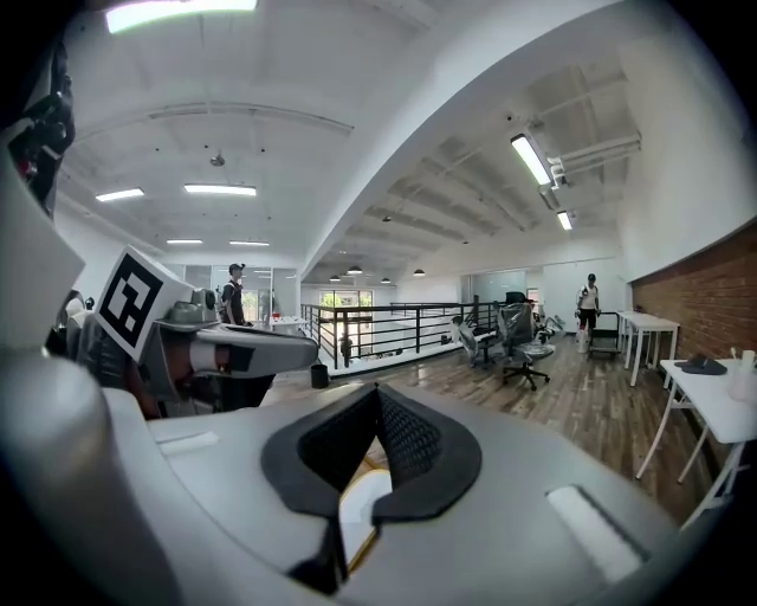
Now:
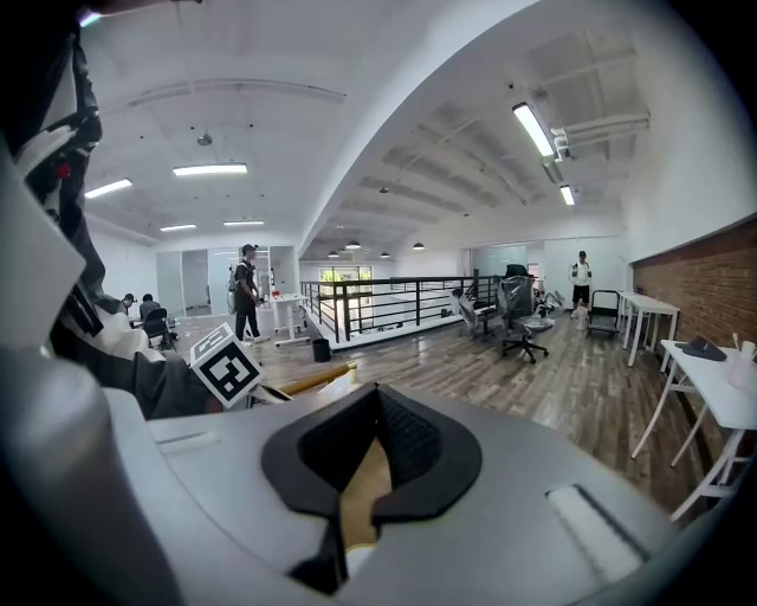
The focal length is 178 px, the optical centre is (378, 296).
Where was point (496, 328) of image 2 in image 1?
[496, 355]
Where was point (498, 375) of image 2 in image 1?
[499, 404]
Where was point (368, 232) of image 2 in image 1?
[370, 258]
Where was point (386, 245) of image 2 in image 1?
[387, 271]
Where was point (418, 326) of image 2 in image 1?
[417, 353]
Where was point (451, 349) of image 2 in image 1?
[451, 378]
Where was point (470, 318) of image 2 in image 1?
[470, 346]
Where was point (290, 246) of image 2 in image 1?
[293, 269]
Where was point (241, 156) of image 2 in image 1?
[252, 180]
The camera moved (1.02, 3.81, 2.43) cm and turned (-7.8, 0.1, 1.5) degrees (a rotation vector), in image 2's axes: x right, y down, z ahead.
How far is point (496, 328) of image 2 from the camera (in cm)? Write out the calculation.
Match in image 1: (496, 355)
Lens distortion: too large to triangulate
Depth by eye ~ 248.3 cm
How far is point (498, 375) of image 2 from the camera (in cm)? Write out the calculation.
Match in image 1: (499, 404)
Lens distortion: too large to triangulate
Depth by eye ~ 161.8 cm
